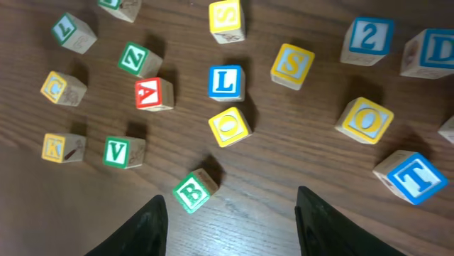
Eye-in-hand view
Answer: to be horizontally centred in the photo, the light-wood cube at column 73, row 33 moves right.
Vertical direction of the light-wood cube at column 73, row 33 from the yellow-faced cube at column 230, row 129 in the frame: up
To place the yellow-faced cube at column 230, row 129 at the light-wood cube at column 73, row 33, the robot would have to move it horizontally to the left in the image.
